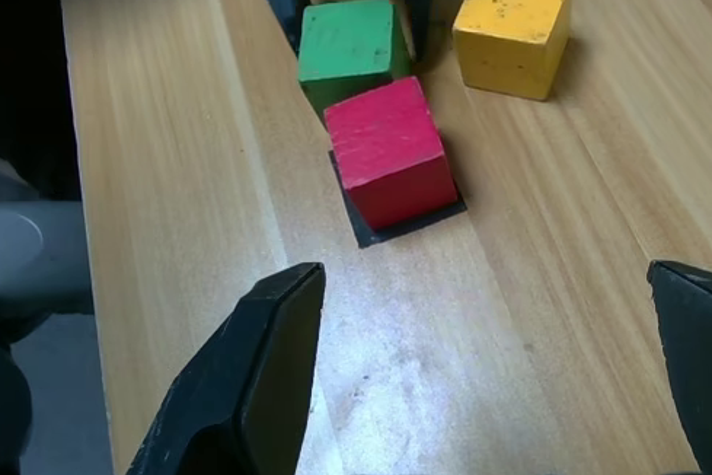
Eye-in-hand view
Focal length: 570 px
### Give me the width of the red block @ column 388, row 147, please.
3.9 cm

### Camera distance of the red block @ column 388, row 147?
21.6 cm

